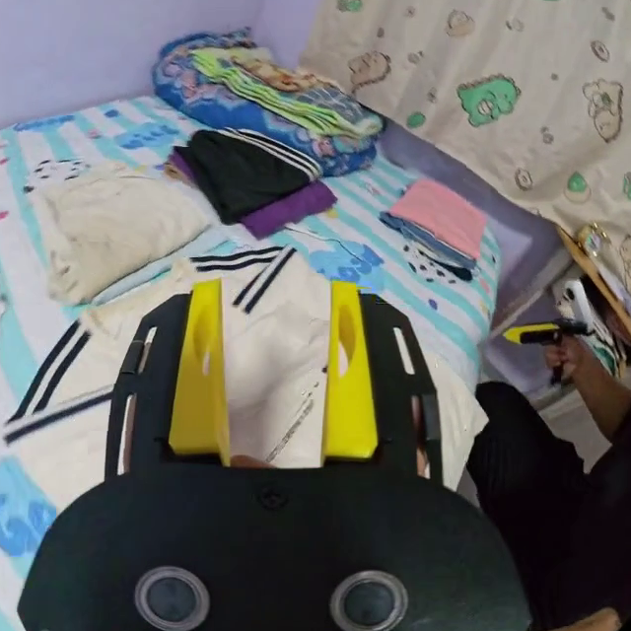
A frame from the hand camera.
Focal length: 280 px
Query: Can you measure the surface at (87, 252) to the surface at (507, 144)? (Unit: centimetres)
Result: The distance is about 166.9 centimeters.
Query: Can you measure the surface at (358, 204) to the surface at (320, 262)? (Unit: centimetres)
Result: The distance is about 46.7 centimeters.
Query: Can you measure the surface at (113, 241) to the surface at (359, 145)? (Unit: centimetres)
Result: The distance is about 116.0 centimeters.
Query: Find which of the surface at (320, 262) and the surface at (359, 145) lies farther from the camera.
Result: The farther one is the surface at (359, 145).
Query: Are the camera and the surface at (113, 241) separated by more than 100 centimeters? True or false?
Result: False
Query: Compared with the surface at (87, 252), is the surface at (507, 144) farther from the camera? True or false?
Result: True
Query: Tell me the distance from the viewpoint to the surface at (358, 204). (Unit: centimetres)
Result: Its depth is about 108.0 centimeters.
